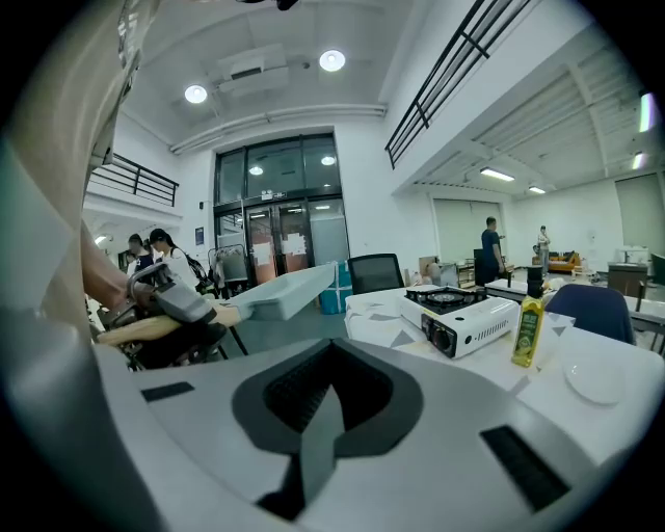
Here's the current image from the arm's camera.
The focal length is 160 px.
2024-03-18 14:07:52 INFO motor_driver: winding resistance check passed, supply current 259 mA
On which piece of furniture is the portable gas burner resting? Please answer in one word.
Table
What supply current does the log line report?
The log line reports a supply current of 259 mA.
What's the distance to the spot at pixel column 224, row 177 from the camera position?
approx. 278cm
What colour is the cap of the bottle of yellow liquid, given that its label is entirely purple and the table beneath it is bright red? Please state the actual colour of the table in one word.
White
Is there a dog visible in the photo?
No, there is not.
how far the stove at column 464, row 311 from the spot at pixel column 224, row 177
approx. 419cm
